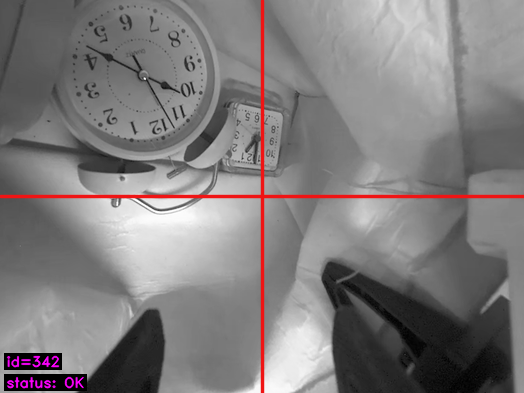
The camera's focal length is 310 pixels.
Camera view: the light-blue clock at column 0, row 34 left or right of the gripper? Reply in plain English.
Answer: Horizontally, the light-blue clock at column 0, row 34 is offset from the gripper to the left.
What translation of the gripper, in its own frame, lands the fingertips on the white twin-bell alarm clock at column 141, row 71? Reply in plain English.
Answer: Using the gripper's own axes, the move from the fingertips to the white twin-bell alarm clock at column 141, row 71 is 7 centimeters to the left, 4 centimeters up and 14 centimeters forward.
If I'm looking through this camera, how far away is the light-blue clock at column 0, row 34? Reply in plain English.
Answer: From the viewpoint of this photo, the light-blue clock at column 0, row 34 is 14 centimeters away.
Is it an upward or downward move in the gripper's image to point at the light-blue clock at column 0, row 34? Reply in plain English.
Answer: For the jaws to point directly at the light-blue clock at column 0, row 34, the camera frame direction is up.
